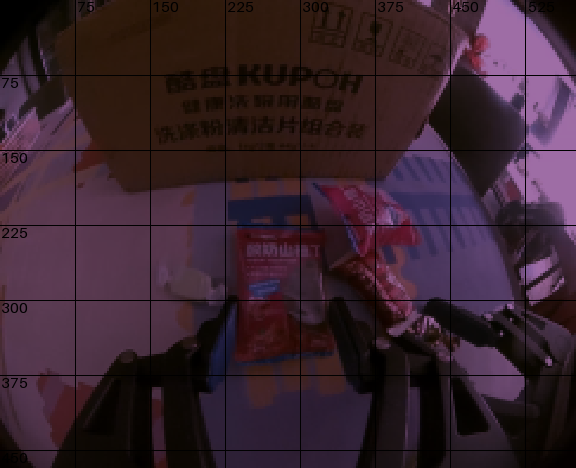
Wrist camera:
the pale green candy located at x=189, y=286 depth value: 11.7 centimeters
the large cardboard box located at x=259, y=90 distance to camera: 9.4 centimeters
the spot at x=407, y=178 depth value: 18.7 centimeters
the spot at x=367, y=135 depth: 12.9 centimeters
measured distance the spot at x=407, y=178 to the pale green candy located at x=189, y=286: 20.8 centimeters
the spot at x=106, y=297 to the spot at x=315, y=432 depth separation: 2.0 centimeters
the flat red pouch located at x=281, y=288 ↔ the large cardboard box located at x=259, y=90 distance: 10.5 centimeters
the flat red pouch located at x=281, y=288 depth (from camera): 11.4 centimeters
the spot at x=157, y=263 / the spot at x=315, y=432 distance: 14.7 centimeters
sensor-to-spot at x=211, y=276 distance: 13.1 centimeters
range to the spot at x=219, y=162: 14.1 centimeters
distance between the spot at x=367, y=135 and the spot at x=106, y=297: 21.2 centimeters
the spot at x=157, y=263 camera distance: 13.1 centimeters
